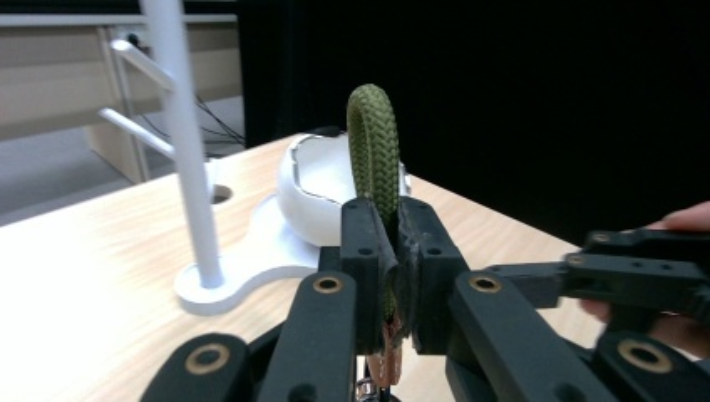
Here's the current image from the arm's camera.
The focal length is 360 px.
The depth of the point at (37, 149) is 1872 millimeters.
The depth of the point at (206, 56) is 1636 millimeters.
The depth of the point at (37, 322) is 291 millimeters.
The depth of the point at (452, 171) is 1089 millimeters.
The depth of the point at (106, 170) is 1768 millimeters.
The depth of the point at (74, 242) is 374 millimeters.
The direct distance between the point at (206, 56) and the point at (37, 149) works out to 1079 millimeters.
